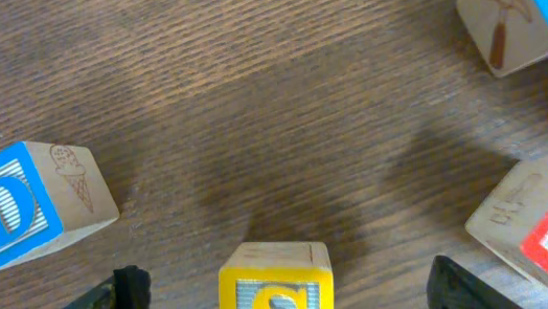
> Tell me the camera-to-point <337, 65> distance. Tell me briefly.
The depth of point <337, 65> is 4.9 inches.
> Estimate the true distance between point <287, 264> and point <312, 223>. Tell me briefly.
The vector from point <287, 264> to point <312, 223> has a length of 1.3 inches.
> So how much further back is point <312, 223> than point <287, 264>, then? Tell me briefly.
The extra depth of point <312, 223> over point <287, 264> is 1.2 inches.
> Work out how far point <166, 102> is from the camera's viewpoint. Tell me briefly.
Point <166, 102> appears at a camera distance of 5.2 inches.
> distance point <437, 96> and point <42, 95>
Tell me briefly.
distance from point <437, 96> to point <42, 95> is roughly 6.0 inches
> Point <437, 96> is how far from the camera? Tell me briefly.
Along the camera's viewing axis, point <437, 96> is 4.8 inches out.
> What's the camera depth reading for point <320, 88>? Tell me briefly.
The depth of point <320, 88> is 4.9 inches.
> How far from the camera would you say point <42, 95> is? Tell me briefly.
Point <42, 95> lies at roughly 5.4 inches from the camera.
